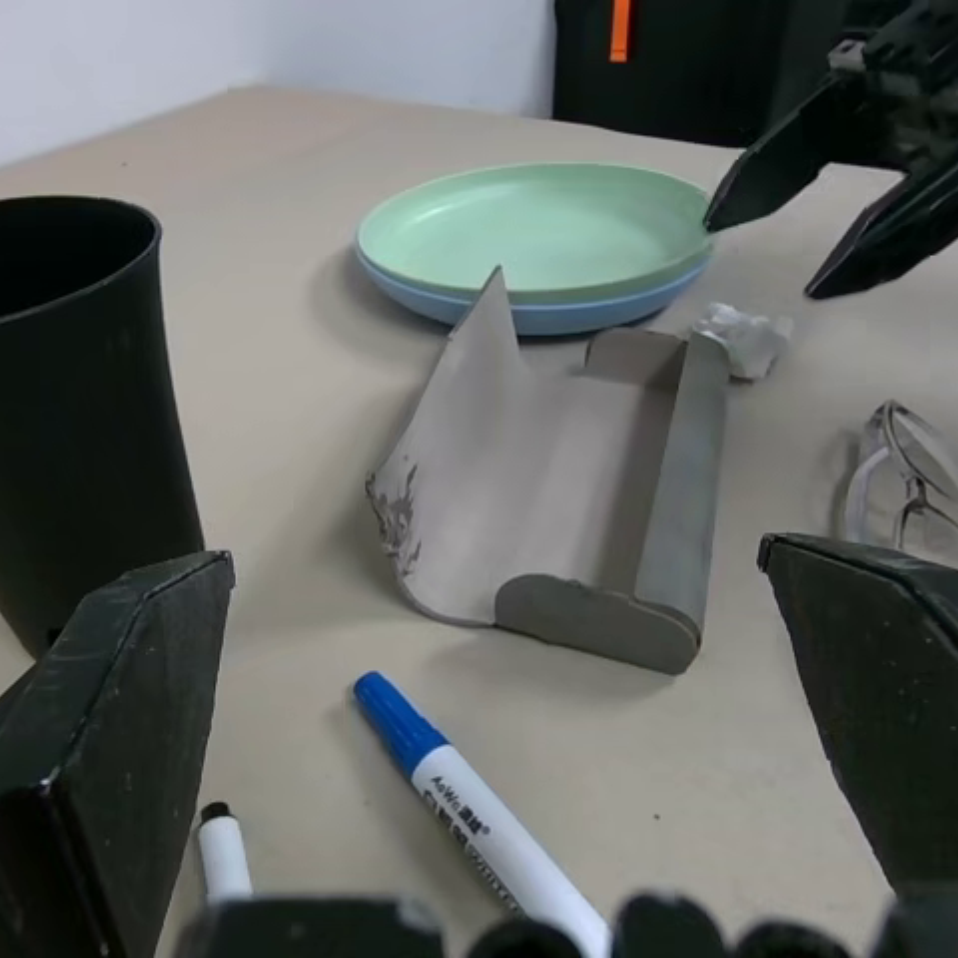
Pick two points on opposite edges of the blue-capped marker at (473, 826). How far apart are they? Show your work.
Real size ≈ 1.4 cm
Edge pixels: (457, 840), (501, 802)
Apparent size = √((501 − 457)² + (840 − 802)²) = 58 px
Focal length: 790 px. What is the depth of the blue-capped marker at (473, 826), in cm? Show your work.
Distance = focal length × real size ÷ apparent size = 790 × 1.4 ÷ 58 = 19.1 cm
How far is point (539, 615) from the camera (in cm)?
24.2
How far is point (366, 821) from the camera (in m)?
0.204
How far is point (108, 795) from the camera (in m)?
0.063
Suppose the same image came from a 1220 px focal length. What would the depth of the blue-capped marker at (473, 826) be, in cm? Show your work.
Distance = focal length × real size ÷ apparent size = 1220 × 1.4 ÷ 58 = 29.4 cm
